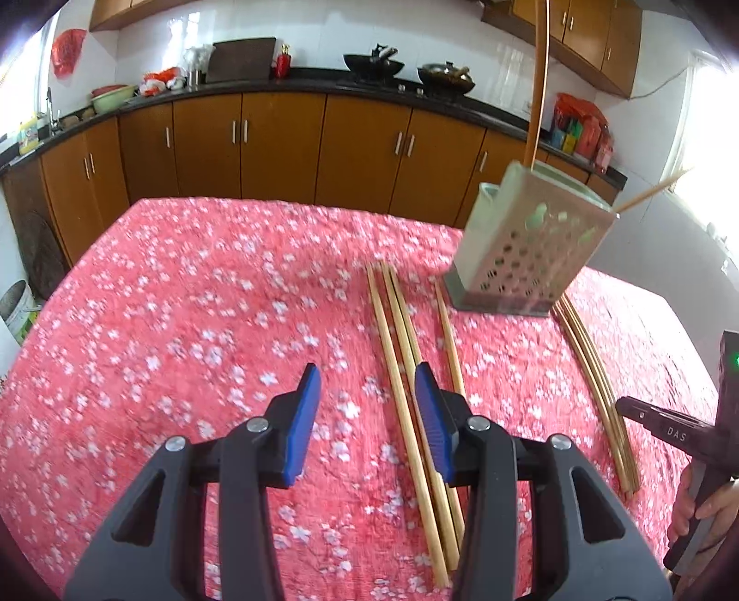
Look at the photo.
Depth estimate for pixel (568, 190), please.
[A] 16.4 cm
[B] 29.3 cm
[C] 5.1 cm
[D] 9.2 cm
A
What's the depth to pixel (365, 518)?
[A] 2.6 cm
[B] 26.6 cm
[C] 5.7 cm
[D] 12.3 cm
D
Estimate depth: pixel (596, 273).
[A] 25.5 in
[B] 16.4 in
B
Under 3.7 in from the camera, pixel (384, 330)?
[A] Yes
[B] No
B
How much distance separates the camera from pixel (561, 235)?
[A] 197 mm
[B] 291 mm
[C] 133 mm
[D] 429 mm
A
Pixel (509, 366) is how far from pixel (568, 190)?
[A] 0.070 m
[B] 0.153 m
B
